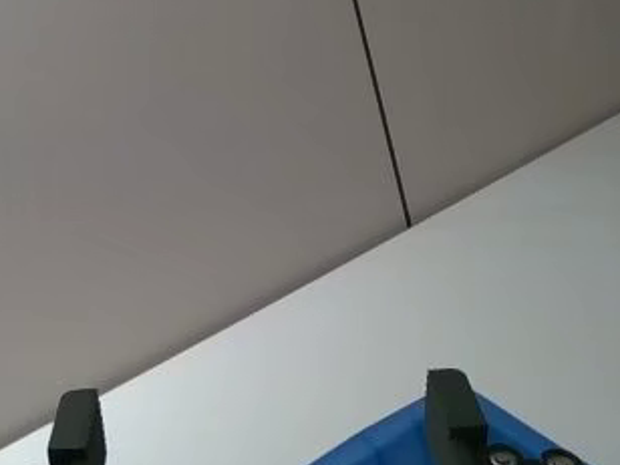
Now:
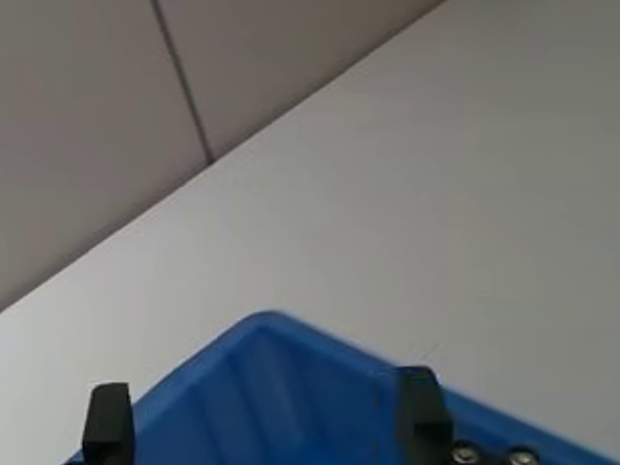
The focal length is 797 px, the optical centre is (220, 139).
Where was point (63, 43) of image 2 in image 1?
[280, 101]
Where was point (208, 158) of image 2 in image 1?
[406, 220]
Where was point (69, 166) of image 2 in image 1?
[272, 215]
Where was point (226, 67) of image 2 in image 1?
[431, 135]
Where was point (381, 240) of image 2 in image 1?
[578, 332]
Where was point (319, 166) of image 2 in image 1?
[517, 245]
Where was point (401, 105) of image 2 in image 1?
[612, 192]
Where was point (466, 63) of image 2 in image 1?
out of view
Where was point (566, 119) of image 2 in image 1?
out of view
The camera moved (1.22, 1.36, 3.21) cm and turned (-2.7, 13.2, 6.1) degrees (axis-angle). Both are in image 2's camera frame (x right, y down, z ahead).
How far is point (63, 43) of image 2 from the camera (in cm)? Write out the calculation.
Match in image 1: (280, 101)
Lens distortion: small
With the camera's turn undone = (280, 101) rotated by (2.7, -13.2, -6.1) degrees = (89, 66)
Shift in x = 89 − 63 = 26 px
Pixels from centre = 89 − 220 = -131 px
Depth = (focal length × move right − pixels from centre × move ahead) ÷ shift = (797 × 1.22 − (-131) × 3.21) ÷ 26 = (972.34 − (-420.51)) ÷ 26 = 1392.85 ÷ 26 = 53.6 cm
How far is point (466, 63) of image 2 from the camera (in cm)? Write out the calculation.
Match in image 1: out of view, so can't triangulate
Estimated depth ≈ 66.6 cm
